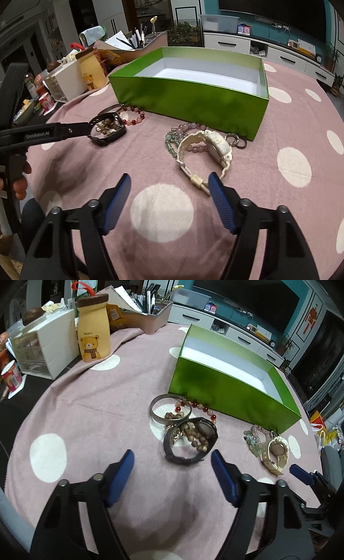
**How far from the point at (221, 33) is the point at (284, 110) (millimetres)? Roughly is fine. Number only.**
1673

**Please tell me the depth of the point at (162, 18) as seen from the camera. (in millimetres) Roughly is fine. Number only.**
2706

**Report the point-to-point distance between the point at (162, 18) and the point at (216, 216). (in millimetres) Roughly is fine. Number only.**
4237

**Which object lies further away from the lens, the point at (103, 136) or the point at (221, 33)?**
point at (221, 33)

**Can you tell how far the point at (216, 216) is from the camera (millimetres)? Roughly is fine. Number only.**
131

**Work out how far the point at (284, 110) is from the camera's viewpoint. (in millimetres) Roughly is fine. Number only.**
222

**Is the point at (62, 181) at less than 90 mm from the camera?**
No

**Give the depth of the point at (183, 32) relative to the camera. (in millimetres) Roughly is fine. Number only.**
1528

